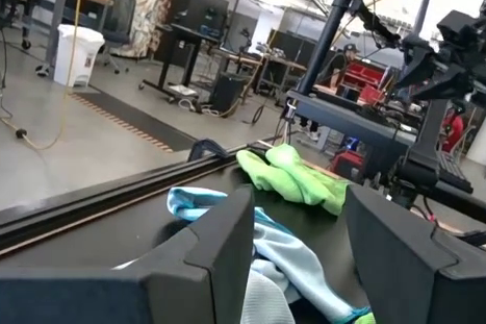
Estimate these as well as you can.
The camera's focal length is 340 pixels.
Quick check: fingertips to the pale blue microfiber towel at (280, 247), along the approach axis, how far? Use a full sentence.
In the pointing direction, the distance still to close between the jaws and the pale blue microfiber towel is 8.8in.
